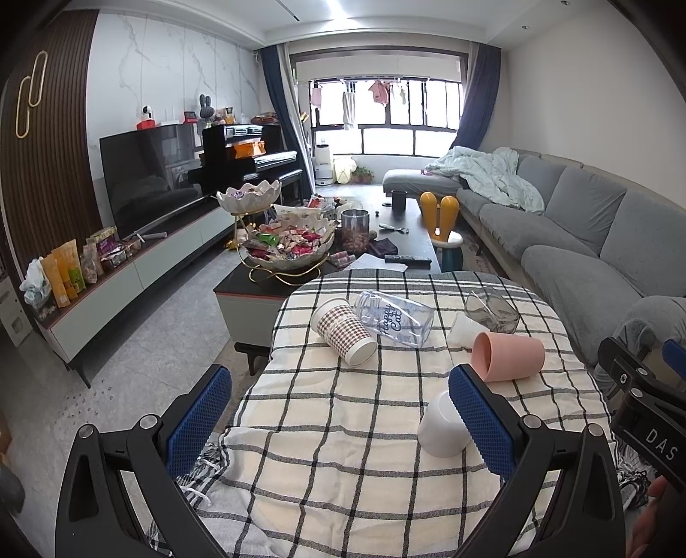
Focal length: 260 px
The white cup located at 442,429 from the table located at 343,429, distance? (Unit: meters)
0.122 m
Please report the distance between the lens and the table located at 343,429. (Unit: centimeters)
29.2 cm
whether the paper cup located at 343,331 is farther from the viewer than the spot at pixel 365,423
yes
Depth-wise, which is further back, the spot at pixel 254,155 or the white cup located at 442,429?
the spot at pixel 254,155
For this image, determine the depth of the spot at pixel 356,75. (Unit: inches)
120.2 in
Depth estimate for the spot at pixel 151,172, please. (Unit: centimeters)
141.3 cm
